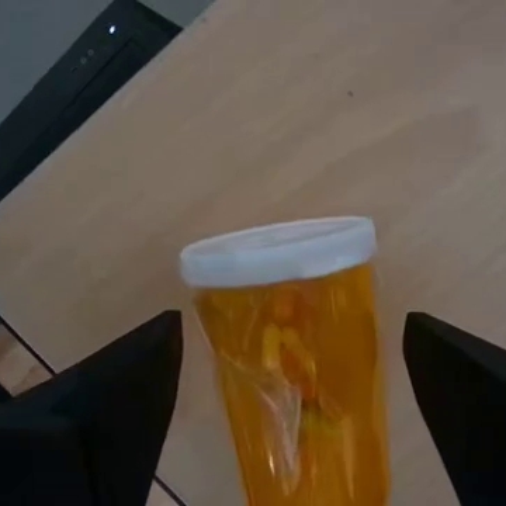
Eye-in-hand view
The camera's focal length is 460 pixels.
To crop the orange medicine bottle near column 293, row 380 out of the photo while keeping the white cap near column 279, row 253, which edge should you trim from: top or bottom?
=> bottom
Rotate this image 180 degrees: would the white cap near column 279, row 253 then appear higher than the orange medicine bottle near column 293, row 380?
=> no
